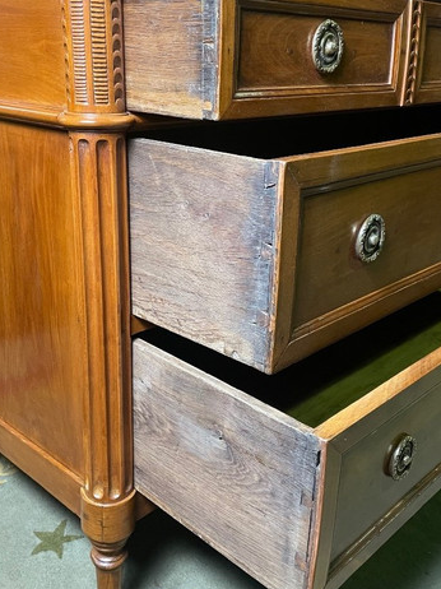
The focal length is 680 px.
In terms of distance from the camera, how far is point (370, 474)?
1.94ft

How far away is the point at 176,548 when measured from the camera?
2.93 ft

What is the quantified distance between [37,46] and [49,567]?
62cm

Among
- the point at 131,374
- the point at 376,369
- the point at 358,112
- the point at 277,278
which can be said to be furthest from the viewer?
the point at 358,112

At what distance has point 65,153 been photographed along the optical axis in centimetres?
63

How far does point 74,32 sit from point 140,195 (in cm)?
15

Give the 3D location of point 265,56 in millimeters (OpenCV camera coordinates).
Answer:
(38, -202, 571)

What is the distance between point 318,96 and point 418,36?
203 millimetres

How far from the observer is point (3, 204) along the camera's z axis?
2.45 ft

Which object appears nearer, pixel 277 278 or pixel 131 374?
pixel 277 278

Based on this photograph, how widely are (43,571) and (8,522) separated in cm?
11

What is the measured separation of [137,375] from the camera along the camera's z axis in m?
0.68

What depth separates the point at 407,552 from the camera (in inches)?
35.6

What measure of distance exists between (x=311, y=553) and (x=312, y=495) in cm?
5

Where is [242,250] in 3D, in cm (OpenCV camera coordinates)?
(2, -3, 54)

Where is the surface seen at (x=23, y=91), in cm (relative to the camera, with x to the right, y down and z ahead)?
(-19, -20, 65)

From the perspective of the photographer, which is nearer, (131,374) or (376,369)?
(131,374)

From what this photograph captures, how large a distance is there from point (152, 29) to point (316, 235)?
0.70 feet

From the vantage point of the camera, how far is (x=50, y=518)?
94 centimetres

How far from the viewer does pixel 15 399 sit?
2.75 ft

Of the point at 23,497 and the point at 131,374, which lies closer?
the point at 131,374

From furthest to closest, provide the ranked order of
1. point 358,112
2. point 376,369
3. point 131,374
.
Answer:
1. point 358,112
2. point 376,369
3. point 131,374

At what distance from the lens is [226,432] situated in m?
0.59
